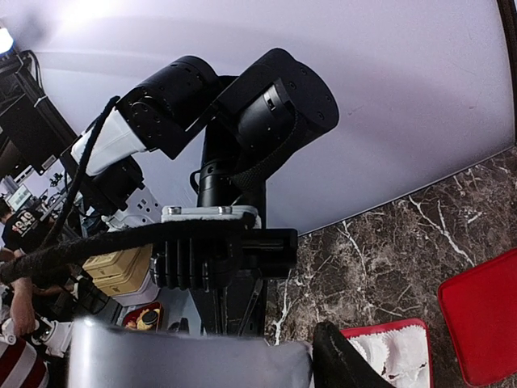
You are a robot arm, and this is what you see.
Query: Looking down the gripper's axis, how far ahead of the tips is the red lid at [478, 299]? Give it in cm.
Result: Around 14.4 cm to go.
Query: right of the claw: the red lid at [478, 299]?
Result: yes
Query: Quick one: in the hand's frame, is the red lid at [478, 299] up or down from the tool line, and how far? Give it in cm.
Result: You'd move 18.8 cm down.
